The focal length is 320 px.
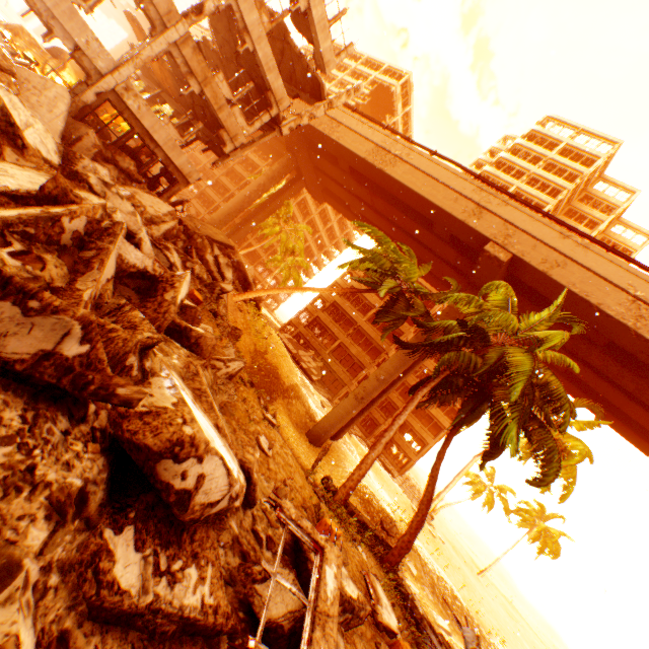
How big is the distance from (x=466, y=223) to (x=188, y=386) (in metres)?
22.0

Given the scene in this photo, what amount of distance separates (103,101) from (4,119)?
9188mm

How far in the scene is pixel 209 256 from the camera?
44.4 feet

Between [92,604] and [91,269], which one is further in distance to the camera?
[91,269]

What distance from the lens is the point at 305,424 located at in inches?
955

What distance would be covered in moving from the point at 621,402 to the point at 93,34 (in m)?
33.5

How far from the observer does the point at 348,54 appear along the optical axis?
1731cm

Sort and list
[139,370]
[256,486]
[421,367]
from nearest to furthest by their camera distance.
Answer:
[139,370]
[256,486]
[421,367]

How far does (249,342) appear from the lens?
20391 mm

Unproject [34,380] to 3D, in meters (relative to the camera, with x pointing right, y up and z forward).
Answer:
(-2.08, -0.40, 2.33)

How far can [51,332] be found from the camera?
90.5 inches

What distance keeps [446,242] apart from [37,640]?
27.6 metres

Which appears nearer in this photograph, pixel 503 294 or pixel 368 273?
pixel 503 294

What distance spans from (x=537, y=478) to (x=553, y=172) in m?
44.3

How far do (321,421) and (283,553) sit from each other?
58.4 ft

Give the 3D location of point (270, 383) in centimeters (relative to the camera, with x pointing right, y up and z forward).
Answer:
(-380, -416, 2275)

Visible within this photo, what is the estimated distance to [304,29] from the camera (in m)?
16.1

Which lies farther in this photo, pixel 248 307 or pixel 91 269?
pixel 248 307

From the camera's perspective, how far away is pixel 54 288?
3.55m

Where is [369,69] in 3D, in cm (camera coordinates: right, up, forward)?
(757, 4278, 5444)

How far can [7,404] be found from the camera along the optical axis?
221cm

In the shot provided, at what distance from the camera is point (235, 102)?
610 inches

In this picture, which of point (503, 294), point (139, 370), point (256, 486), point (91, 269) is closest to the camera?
point (139, 370)
